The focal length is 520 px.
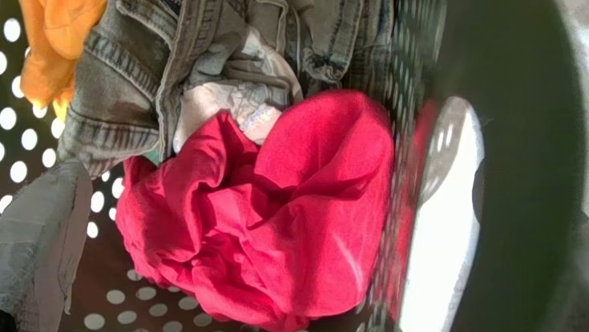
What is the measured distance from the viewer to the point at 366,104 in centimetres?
32.0

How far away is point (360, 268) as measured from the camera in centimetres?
32.8

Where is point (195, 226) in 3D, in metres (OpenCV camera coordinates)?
(-0.064, 0.038, 0.325)

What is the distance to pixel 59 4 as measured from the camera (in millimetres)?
309

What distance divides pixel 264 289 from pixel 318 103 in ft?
0.413

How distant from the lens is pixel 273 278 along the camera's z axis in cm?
33.2

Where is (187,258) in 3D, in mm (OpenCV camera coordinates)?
(-69, 58, 322)

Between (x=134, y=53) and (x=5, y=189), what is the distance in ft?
0.410

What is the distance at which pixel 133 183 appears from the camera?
0.359m

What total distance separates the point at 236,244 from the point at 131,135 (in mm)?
103

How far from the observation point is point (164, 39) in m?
0.328

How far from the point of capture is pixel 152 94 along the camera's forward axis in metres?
0.345

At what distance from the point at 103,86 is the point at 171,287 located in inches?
6.82

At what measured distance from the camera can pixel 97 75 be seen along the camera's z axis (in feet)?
0.980

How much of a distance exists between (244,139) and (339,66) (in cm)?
7.9

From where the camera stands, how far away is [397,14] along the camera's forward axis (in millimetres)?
354

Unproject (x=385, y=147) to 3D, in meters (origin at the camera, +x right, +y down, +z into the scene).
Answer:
(0.053, -0.011, 0.317)

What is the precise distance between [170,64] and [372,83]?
0.135m
